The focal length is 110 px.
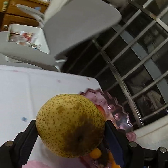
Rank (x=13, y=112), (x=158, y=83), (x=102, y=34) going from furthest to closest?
(x=102, y=34)
(x=158, y=83)
(x=13, y=112)

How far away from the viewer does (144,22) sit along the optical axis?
0.464 metres

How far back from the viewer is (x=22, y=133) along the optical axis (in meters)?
0.078

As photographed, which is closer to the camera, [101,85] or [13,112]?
[13,112]

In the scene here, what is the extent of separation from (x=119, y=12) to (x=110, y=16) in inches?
2.61

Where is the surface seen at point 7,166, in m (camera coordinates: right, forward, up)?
(-0.044, 0.040, -0.049)

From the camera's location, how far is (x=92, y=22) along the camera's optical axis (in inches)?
17.74

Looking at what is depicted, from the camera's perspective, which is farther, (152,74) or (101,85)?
(101,85)

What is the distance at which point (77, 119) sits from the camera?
85mm

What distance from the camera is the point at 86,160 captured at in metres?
0.185

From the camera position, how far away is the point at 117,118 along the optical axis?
384 millimetres

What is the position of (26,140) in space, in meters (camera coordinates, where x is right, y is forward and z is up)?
(-0.045, 0.072, -0.045)

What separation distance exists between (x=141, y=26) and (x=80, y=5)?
1.215ft

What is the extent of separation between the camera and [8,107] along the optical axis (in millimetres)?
210

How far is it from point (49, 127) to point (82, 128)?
0.089 feet

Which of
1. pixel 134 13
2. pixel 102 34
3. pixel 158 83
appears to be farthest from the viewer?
pixel 102 34

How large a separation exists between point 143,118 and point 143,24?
47.4cm

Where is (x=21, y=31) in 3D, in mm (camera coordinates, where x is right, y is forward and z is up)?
(-422, 627, 380)

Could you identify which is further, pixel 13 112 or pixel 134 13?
pixel 134 13

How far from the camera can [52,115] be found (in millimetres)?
86

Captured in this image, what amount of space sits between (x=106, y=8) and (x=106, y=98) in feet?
1.452

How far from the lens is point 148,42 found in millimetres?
462

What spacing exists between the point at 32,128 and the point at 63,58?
0.497 meters
